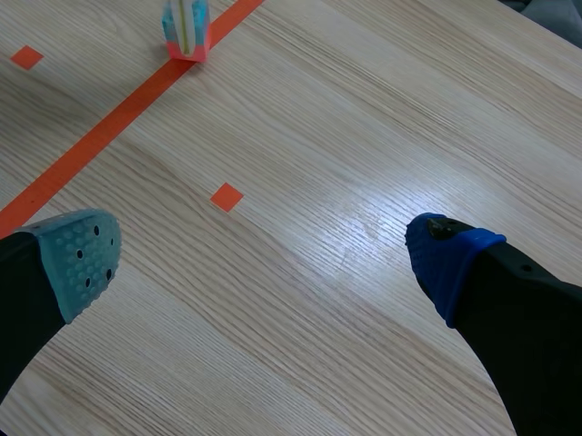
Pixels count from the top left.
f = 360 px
The breadth of the small orange-red square at (227, 195) is about 1.9 cm.
